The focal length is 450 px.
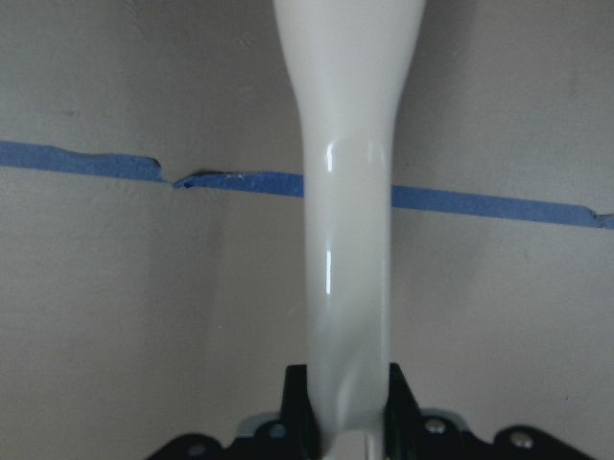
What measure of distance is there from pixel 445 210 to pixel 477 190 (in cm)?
1.6

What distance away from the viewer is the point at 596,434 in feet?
0.914

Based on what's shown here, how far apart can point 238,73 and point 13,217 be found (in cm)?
10.7

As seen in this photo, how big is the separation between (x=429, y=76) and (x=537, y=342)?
0.513ft

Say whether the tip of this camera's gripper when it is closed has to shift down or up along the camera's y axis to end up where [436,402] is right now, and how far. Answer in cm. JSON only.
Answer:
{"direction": "down", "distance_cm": 3.9}

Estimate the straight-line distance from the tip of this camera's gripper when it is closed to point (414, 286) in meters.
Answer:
0.071

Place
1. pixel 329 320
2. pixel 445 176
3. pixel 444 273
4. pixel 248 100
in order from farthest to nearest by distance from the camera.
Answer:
pixel 444 273 > pixel 445 176 > pixel 248 100 > pixel 329 320

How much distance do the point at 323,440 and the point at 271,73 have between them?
0.124 m

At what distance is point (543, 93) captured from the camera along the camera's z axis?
173 millimetres

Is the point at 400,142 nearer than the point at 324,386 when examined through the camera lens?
No

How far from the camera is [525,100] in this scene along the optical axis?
0.571 feet

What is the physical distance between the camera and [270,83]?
16.3 centimetres

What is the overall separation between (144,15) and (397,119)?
97 mm

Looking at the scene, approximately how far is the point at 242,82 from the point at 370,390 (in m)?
0.113

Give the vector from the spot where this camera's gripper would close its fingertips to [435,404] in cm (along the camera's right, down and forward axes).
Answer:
(5.9, 4.0, 9.1)

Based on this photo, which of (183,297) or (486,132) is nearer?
(486,132)

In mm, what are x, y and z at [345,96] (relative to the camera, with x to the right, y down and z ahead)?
(9, -33, 109)

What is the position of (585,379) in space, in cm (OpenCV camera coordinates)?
(15.9, 8.4, 25.3)

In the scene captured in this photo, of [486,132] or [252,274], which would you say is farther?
[252,274]

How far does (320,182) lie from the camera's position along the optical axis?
4.54 inches

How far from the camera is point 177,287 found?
0.200 meters

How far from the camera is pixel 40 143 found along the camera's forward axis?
0.543 ft

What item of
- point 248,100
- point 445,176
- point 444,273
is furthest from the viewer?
point 444,273

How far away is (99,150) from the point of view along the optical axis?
169 mm

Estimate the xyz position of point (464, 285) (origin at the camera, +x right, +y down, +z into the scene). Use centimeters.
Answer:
(7.5, 2.6, 21.4)

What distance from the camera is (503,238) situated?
0.666 ft

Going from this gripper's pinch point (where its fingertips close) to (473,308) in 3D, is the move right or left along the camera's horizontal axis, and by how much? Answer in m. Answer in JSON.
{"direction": "right", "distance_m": 0.070}
